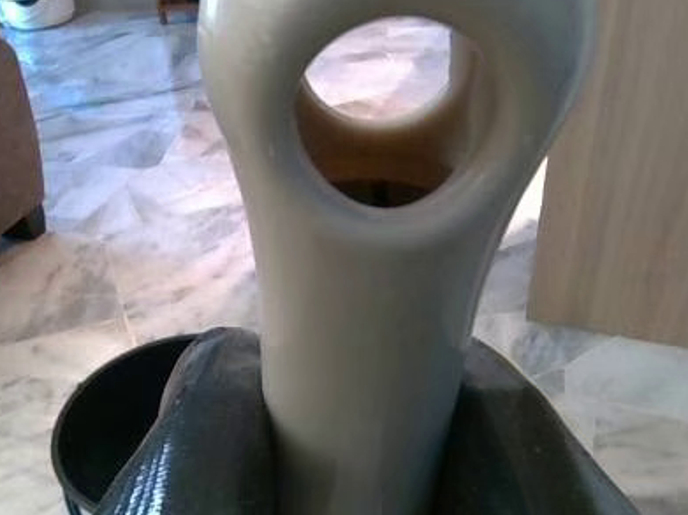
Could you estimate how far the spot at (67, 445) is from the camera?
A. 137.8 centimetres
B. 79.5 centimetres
B. 79.5 centimetres
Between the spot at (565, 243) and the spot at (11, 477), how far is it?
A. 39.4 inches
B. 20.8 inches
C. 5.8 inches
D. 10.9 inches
A. 39.4 inches
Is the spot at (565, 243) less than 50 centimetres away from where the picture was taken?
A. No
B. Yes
A. No
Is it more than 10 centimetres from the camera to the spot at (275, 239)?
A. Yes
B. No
B. No
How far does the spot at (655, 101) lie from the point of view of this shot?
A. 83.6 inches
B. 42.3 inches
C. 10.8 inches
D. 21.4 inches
B. 42.3 inches
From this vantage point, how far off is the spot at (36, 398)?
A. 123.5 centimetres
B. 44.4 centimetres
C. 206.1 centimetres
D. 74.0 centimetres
A. 123.5 centimetres
